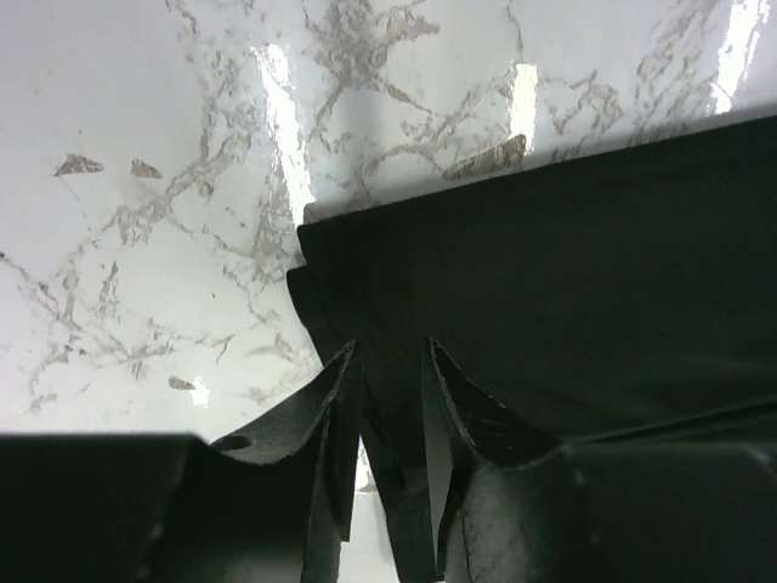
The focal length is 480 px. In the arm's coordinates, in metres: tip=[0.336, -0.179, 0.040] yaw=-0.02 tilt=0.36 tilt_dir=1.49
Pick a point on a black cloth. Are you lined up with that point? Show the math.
Black cloth: pixel (600, 288)
Spot straight below the gripper: (389, 306)
Offset right in the picture ≈ 0.076 m
Offset up in the picture ≈ 0.007 m
Picture right, in the arm's axes = (cos(yaw), sin(yaw)) = (cos(-0.02), sin(-0.02)) = (1.000, -0.020)
Picture up, in the arm's axes = (-sin(yaw), cos(yaw)) = (0.020, 1.000)
Move = offset right × picture right + offset up × picture up = 0.076 × (1.000, -0.020) + 0.007 × (0.020, 1.000) = (0.076, 0.005) m
New position = tip + move = (0.336, -0.179) + (0.076, 0.005) = (0.412, -0.174) m
Length of the move = √(0.076² + 0.005²) = 0.076 m
Lined up (within 0.02 m)? 0.076 ≥ 0.02, so no
